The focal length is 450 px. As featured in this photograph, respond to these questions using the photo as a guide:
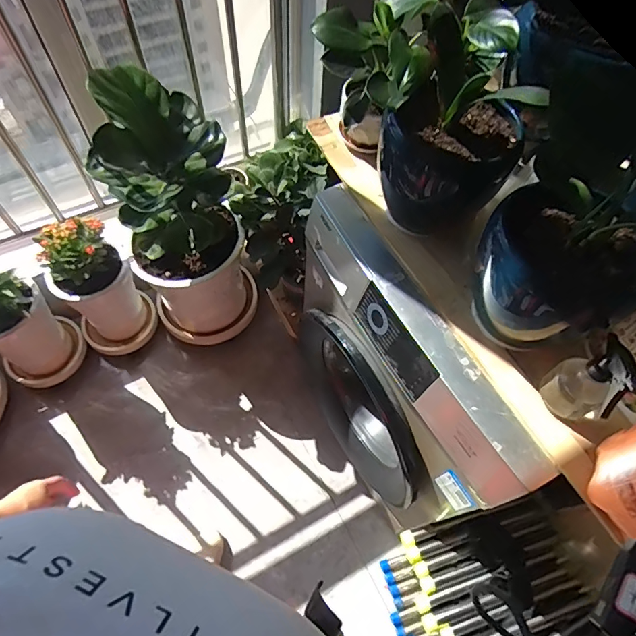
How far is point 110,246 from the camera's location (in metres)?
1.301

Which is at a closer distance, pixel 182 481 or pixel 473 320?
pixel 473 320

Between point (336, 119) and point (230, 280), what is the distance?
703 mm

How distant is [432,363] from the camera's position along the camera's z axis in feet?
2.232

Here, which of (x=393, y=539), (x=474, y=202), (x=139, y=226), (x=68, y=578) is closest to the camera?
(x=68, y=578)

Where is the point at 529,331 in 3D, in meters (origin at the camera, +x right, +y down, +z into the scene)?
(0.292, 0.019, 0.626)

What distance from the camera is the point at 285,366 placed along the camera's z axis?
150.8 cm

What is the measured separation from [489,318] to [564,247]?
139mm

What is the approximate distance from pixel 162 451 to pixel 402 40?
4.208 feet

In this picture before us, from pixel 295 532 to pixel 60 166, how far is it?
1404 mm

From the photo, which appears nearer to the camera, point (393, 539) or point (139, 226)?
point (139, 226)

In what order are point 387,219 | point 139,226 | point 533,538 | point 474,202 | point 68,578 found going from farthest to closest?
point 139,226
point 533,538
point 387,219
point 474,202
point 68,578

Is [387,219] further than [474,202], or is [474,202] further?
[387,219]

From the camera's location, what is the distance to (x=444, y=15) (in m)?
0.570

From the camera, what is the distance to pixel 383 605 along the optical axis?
48.17 inches

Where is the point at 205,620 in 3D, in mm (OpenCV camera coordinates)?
(-53, 142, 213)

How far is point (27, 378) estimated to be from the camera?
145.1 cm

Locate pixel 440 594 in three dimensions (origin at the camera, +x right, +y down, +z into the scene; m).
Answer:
(0.244, 0.553, 0.912)

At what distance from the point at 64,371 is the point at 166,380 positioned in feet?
1.082

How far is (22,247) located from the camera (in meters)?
1.351

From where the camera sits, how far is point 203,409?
1506 millimetres

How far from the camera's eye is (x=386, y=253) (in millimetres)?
761

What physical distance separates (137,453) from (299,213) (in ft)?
2.952
